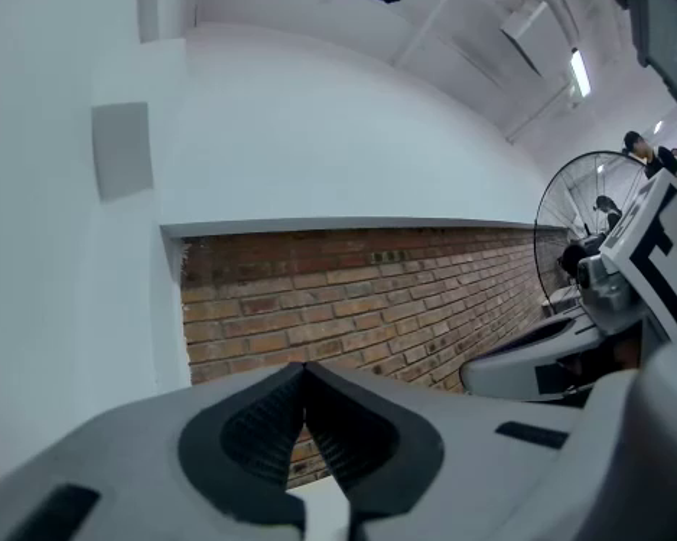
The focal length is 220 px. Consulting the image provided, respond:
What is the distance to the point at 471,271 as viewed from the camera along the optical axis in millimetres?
1193

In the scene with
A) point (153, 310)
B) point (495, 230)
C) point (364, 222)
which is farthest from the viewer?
point (495, 230)

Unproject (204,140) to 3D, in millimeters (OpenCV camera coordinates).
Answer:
(-419, -419, 544)

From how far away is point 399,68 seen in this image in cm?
166.0

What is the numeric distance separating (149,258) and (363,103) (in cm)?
124.6

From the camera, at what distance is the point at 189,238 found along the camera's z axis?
595mm

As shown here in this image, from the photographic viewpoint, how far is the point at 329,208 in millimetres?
681

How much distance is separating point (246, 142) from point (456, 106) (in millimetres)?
2570

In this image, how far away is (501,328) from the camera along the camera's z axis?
1188 mm

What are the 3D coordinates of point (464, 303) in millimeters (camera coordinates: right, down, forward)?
(652, 174, 1078)

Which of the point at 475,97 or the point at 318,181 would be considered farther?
the point at 475,97

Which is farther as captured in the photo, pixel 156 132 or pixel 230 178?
pixel 230 178

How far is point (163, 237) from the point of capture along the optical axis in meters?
0.46

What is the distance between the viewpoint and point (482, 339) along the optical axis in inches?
42.18

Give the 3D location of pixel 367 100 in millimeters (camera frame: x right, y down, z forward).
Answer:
(197, -974, 1061)

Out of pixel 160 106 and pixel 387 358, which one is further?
pixel 387 358

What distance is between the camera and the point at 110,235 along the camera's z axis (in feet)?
1.07

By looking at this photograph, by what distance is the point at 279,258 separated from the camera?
2.350ft

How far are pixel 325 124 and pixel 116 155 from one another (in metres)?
0.77

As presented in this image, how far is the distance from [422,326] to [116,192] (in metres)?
1.13

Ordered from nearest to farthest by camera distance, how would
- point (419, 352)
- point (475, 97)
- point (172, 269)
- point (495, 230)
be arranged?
point (172, 269) → point (419, 352) → point (495, 230) → point (475, 97)

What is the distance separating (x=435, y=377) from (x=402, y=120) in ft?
4.46

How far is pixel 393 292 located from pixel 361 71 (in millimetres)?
1542
